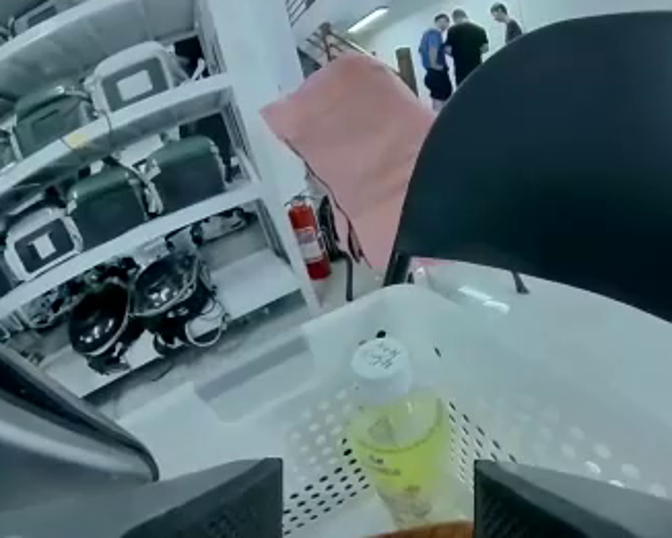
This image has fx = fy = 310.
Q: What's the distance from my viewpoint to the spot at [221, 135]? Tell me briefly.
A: The range from the camera to the spot at [221, 135] is 1.630 meters.
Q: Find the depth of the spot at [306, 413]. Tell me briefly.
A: Relative to the camera, the spot at [306, 413] sits at a depth of 0.209 meters.
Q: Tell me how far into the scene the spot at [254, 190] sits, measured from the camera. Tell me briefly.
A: In this image, the depth of the spot at [254, 190] is roughly 1.240 meters.
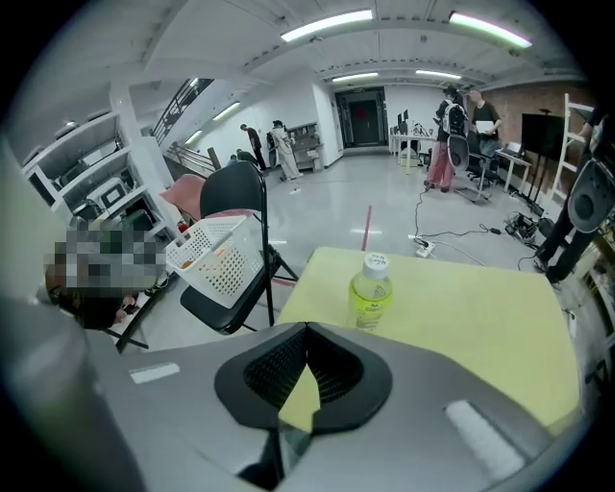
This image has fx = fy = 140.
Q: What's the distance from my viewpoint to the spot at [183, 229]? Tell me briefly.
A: The range from the camera to the spot at [183, 229] is 1.460 meters.
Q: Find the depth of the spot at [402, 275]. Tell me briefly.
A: Relative to the camera, the spot at [402, 275] sits at a depth of 0.369 meters.
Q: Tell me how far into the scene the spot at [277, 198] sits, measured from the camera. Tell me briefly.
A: In this image, the depth of the spot at [277, 198] is roughly 2.526 meters.
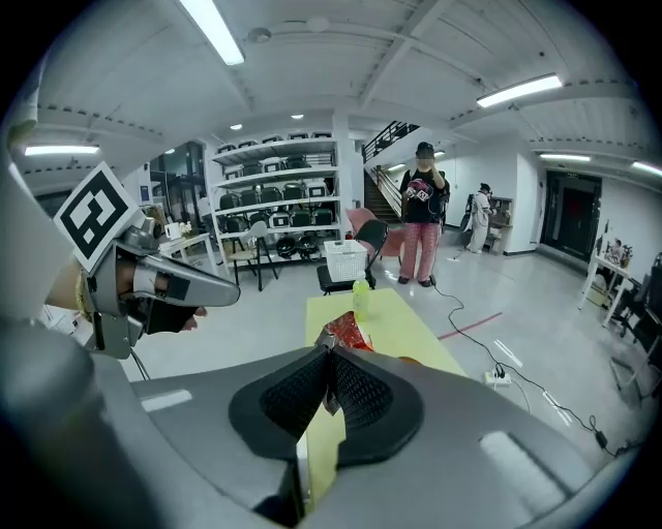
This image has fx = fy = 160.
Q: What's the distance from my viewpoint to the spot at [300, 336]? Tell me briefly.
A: The range from the camera to the spot at [300, 336] is 1.144 meters.
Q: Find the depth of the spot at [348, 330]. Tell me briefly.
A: Relative to the camera, the spot at [348, 330] sits at a depth of 0.119 meters.
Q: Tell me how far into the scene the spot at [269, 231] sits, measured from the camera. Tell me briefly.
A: In this image, the depth of the spot at [269, 231] is roughly 2.225 meters.
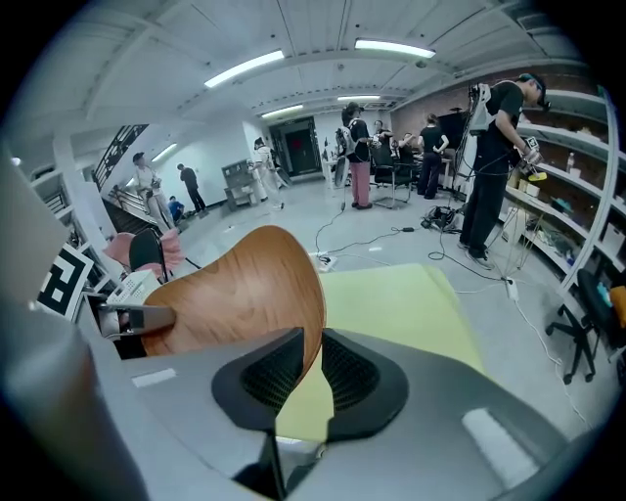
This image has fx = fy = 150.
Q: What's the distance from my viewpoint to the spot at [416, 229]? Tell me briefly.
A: The range from the camera to the spot at [416, 229] is 1.500 meters.
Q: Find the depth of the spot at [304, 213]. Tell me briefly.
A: Relative to the camera, the spot at [304, 213] sits at a depth of 2.486 meters.
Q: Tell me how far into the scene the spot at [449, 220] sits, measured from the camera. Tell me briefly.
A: In this image, the depth of the spot at [449, 220] is roughly 1.390 meters.
